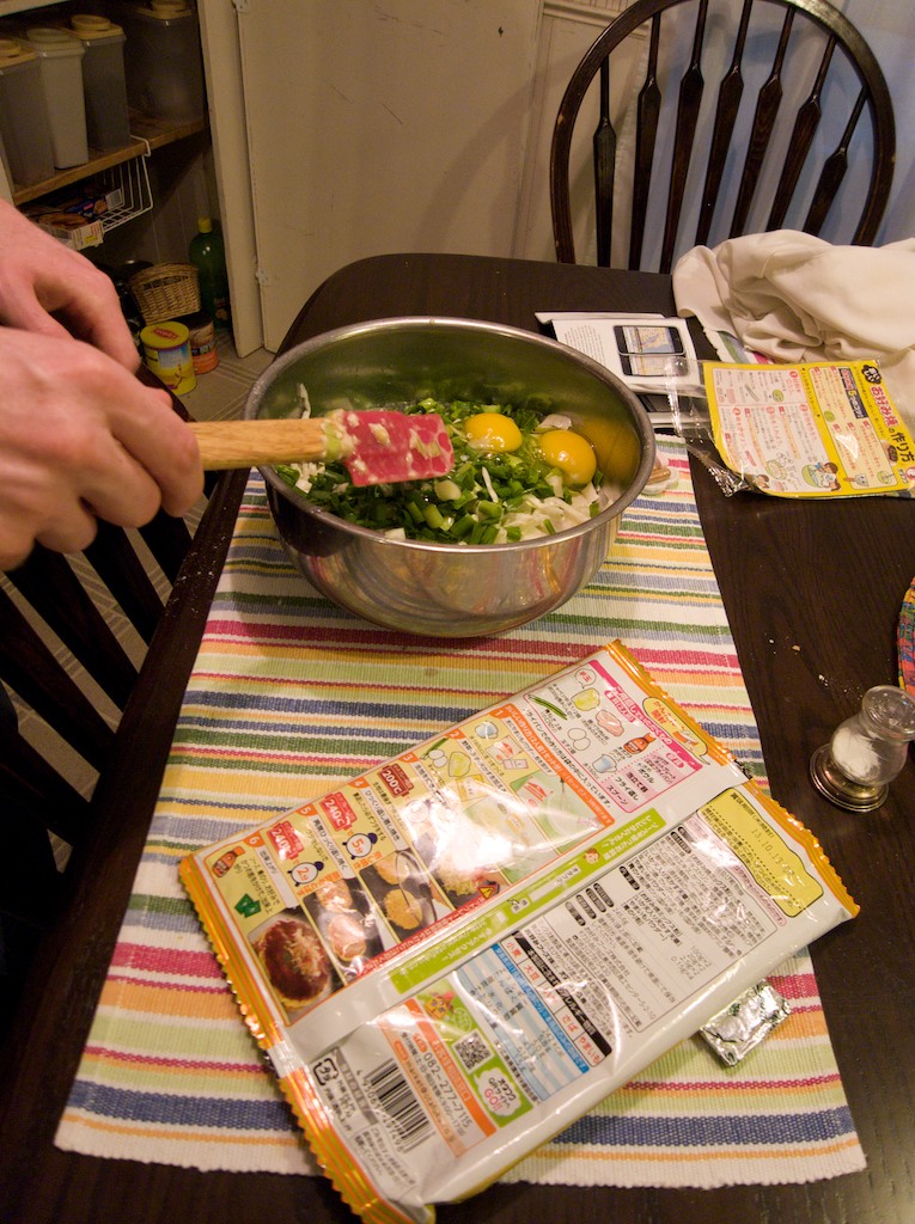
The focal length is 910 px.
how much deeper in the frame is point (885, 646) than the red silicone spatula near (334, 441)
(in centimeters) Roughly is fine.
=> 10 cm.
In this picture, how far from the camera is the green glass bottle (centimeters)? Roughly is fine.
=> 177 cm.
Verify: point (249, 789) has smaller depth from the camera than point (891, 605). Reply YES or NO.
=> YES.
How long would a straight line from the red silicone spatula near (334, 441) to the green glass bottle near (211, 271) be (centimeters)? Roughly is fine.
=> 142 cm.
Depth to point (12, 782), please. (in centimeters) Roughly is fine.
=> 53 cm.
